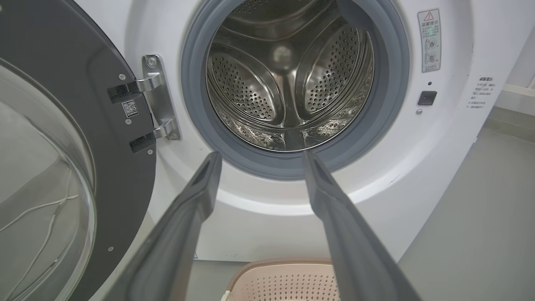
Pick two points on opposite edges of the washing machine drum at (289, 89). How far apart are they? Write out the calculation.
Actual span ≈ 33.7 cm
Endpoints: (184, 89), (404, 89)
Span in the image = 404 − 184 = 220 px
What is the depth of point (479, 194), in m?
0.761
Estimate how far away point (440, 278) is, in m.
0.525
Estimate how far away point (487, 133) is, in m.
1.107
